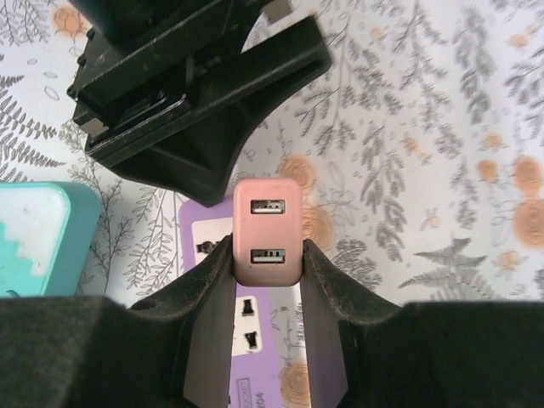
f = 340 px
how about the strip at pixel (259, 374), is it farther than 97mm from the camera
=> yes
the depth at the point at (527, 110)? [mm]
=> around 288mm
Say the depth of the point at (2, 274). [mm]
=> around 176mm
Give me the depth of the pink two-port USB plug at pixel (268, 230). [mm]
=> around 122mm
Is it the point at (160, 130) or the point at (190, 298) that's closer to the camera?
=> the point at (190, 298)
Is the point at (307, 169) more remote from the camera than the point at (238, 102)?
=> yes
